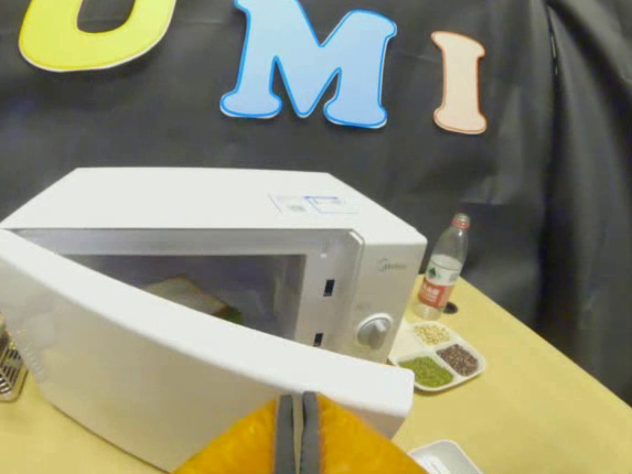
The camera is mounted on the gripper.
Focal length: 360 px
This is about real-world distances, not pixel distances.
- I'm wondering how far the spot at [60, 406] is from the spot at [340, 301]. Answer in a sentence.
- The distance from the spot at [340, 301] to the spot at [60, 406] is 35.4 centimetres.
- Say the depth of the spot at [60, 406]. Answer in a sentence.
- The spot at [60, 406] sits 27.4 centimetres from the camera.
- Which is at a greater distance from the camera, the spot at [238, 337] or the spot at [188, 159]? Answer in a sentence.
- In terms of distance to the camera, between the spot at [238, 337] and the spot at [188, 159] the larger belongs to the spot at [188, 159].
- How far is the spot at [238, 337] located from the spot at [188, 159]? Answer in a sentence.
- The real-world distance between the spot at [238, 337] and the spot at [188, 159] is approximately 53.7 centimetres.
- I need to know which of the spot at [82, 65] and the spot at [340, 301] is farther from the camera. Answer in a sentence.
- Comparing the spot at [82, 65] with the spot at [340, 301], the object at greater depth is the spot at [82, 65].
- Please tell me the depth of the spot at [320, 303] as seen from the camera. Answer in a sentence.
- The photo places the spot at [320, 303] at a depth of 38.3 centimetres.
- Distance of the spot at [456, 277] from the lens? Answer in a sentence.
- The distance between the lens and the spot at [456, 277] is 62.7 centimetres.
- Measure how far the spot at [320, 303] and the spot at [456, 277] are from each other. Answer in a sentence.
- From the spot at [320, 303] to the spot at [456, 277] it is 35.8 centimetres.
